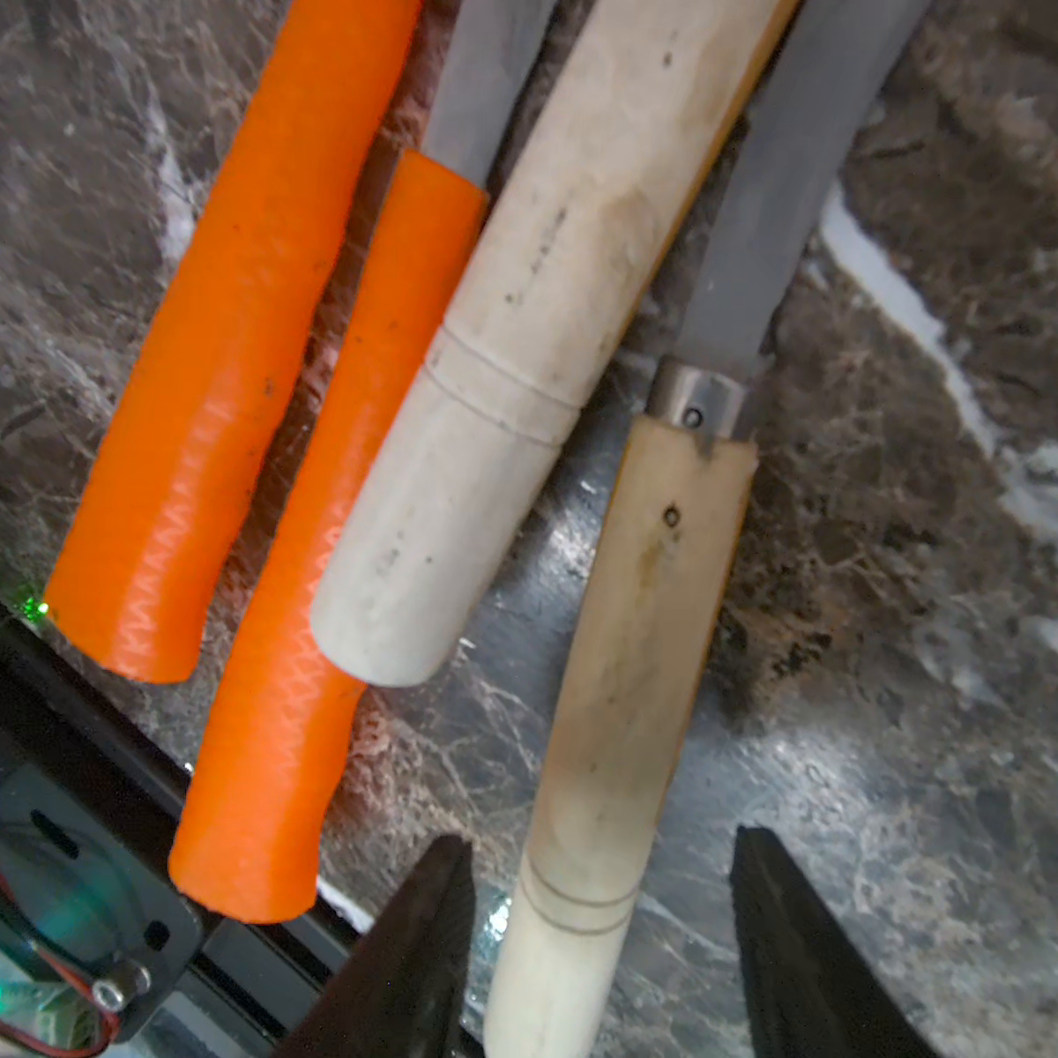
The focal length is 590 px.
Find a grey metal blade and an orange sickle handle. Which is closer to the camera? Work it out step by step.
Grey metal blade: at (844, 46), depth ≈ 8.5 cm
Orange sickle handle: at (273, 755), depth ≈ 11.6 cm
Compare the depths: 8.5 < 11.6
Answer: grey metal blade
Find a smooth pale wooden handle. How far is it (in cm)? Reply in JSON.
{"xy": [685, 479], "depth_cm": 8.6}
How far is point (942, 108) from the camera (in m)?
0.084
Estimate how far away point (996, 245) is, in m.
0.087
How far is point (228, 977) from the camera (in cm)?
16.7
